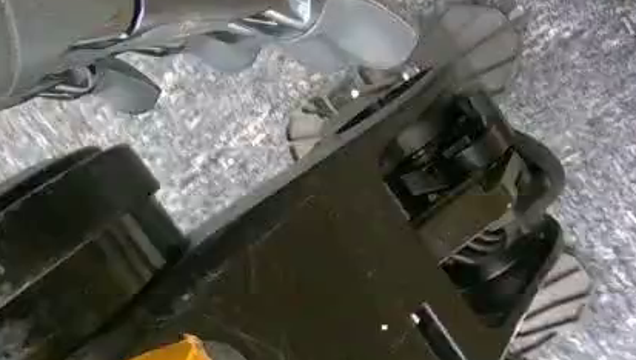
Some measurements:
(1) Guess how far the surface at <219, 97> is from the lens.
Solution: 81.5cm.
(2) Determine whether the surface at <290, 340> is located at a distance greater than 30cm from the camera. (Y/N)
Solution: N.
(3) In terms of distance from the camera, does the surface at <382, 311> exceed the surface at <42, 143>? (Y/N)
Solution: N.
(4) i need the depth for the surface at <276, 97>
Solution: 79.5cm.
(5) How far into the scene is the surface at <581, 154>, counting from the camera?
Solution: 72.4cm.
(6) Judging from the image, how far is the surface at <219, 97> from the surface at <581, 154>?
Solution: 40.8cm.
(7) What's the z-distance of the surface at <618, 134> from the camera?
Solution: 70.7cm.
